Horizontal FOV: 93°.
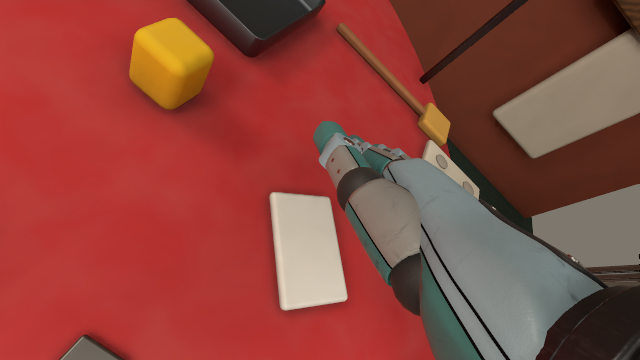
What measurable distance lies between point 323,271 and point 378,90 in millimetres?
278

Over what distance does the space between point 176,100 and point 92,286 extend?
0.422ft

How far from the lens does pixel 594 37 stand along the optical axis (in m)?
1.557

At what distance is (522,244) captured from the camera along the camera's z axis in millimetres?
77

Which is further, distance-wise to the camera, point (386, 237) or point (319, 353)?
point (319, 353)

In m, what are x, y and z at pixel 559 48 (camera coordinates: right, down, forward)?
(1.302, -0.715, 1.643)

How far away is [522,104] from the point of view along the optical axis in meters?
1.797

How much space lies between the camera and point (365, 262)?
10.87 inches

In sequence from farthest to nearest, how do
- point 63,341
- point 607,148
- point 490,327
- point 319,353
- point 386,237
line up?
point 607,148, point 319,353, point 63,341, point 386,237, point 490,327

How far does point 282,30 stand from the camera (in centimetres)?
30.9

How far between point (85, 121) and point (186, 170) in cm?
6.7

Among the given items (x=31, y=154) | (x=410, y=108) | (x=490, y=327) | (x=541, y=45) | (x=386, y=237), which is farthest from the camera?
(x=541, y=45)

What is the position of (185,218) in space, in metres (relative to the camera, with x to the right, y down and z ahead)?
(-0.091, 0.026, 0.204)

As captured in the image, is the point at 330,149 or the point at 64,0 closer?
the point at 330,149

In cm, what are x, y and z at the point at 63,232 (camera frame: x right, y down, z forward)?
(-14.0, 2.9, 16.5)

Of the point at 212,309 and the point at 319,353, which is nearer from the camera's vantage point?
the point at 212,309

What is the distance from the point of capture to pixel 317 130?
0.172 metres

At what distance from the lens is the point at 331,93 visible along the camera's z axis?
355 millimetres

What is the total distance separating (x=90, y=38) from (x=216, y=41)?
0.101 m

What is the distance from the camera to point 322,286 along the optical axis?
23.1cm

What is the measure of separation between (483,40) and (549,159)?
37.07 inches

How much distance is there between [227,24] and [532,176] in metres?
2.478

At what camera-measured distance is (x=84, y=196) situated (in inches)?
6.98
